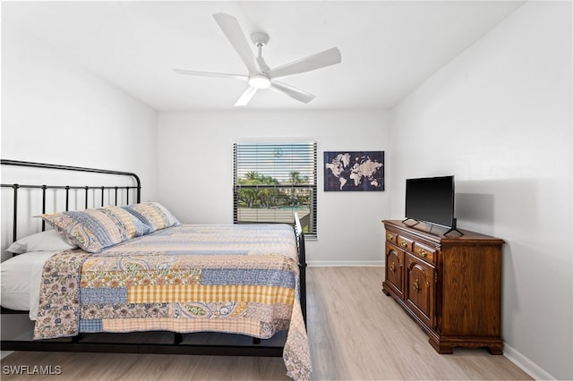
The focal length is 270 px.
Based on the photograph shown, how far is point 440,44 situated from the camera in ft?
7.93

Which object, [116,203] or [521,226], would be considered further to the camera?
[116,203]

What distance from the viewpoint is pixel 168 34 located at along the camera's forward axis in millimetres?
2252

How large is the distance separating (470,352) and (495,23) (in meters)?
2.56

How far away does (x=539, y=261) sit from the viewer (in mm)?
1809

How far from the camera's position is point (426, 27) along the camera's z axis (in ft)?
7.09

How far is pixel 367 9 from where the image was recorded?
194 cm

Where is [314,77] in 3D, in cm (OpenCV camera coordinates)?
(32, -129, 311)

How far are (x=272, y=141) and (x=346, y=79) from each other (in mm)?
1641

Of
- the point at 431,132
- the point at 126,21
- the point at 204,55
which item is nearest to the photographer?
the point at 126,21

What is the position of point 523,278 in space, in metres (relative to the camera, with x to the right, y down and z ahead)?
(1.67, 0.62, 1.93)

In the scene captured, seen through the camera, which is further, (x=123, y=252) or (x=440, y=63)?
(x=440, y=63)

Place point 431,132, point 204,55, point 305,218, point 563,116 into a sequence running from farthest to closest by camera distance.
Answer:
point 305,218
point 431,132
point 204,55
point 563,116

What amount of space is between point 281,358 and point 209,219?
2803 mm

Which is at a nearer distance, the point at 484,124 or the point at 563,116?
the point at 563,116

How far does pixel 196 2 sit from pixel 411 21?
5.18 ft

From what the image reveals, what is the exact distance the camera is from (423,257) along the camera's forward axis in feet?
7.88

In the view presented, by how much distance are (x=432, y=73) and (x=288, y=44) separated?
1748 mm

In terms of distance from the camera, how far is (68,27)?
7.09 feet

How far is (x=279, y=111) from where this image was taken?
14.3 ft

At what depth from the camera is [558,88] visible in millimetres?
1686

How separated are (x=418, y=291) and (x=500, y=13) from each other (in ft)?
7.50

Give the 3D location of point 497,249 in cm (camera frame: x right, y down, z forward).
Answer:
(161, 45, 208)
